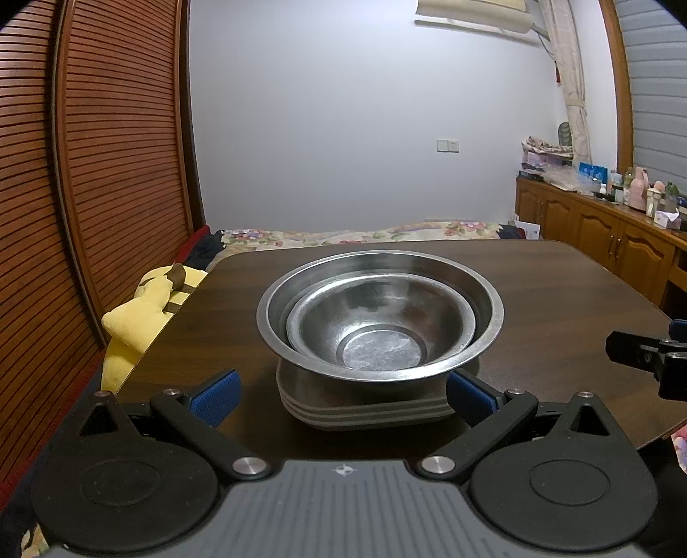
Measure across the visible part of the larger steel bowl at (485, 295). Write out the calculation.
Actual size ≈ 16.7 cm
Opposite edges: (256, 316), (503, 316)
Size in the image = 503 - 256 = 247 px
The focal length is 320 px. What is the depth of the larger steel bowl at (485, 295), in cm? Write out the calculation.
Depth = focal length × actual size / size in the image = 320 × 16.7 / 247 = 21.6 cm
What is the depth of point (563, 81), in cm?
148.8
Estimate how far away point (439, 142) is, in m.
2.048
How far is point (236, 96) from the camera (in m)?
1.858
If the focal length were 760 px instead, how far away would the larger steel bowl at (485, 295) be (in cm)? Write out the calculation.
Depth = focal length × actual size / size in the image = 760 × 16.7 / 247 = 51.4 cm
